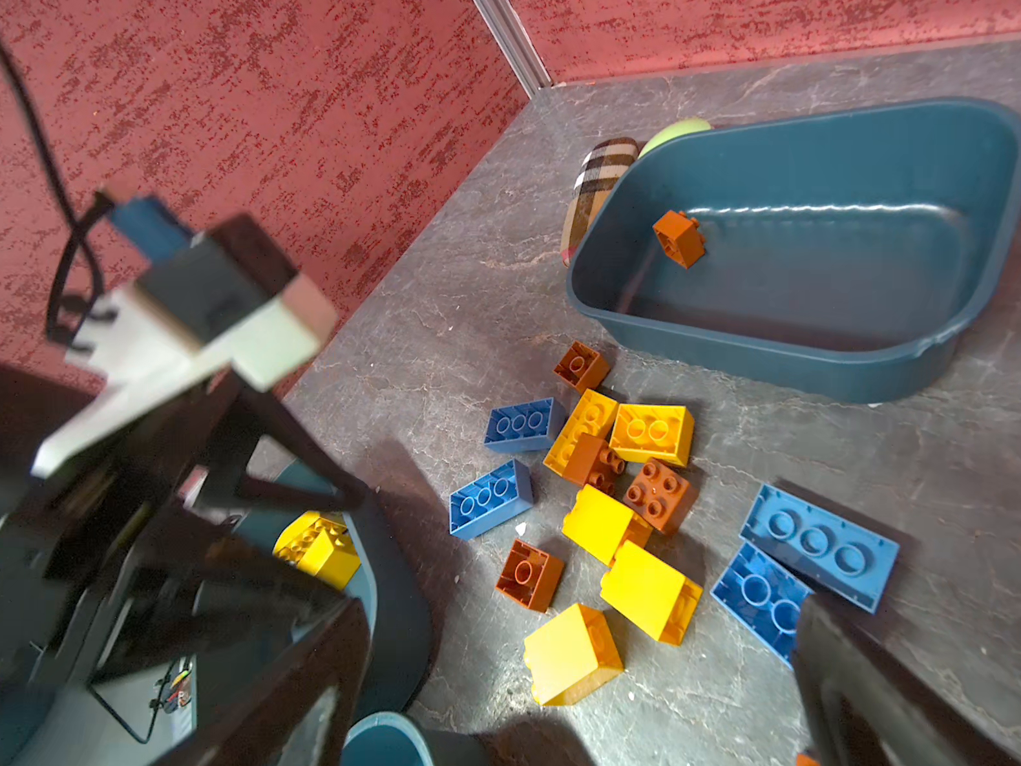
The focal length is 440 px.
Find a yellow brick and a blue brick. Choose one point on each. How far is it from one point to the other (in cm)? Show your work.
Yellow brick: pixel (649, 591), depth ≈ 22.5 cm
Blue brick: pixel (757, 588), depth ≈ 21.6 cm
Difference in the image plane ≈ 5.2 cm
Depth difference = 22.5 - 21.6 = 0.9 cm
Straight-line distance = √(difference in the image plane² + depth difference²) = √(5.2² + 0.9²) = 5.3 cm
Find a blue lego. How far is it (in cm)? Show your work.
Position in the image: (830, 551)
Edge pixels: (804, 578), (834, 514)
Span in pixels = √((834 - 804)² + (578 - 514)²) = 71 px
Physical span ≈ 3.3 cm
Distance from the camera = focal length · physical span / span in pixels = 440 · 3.3 / 71 = 20.5 cm
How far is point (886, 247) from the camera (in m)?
0.277
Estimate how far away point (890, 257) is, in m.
0.273
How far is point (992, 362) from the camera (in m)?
0.223
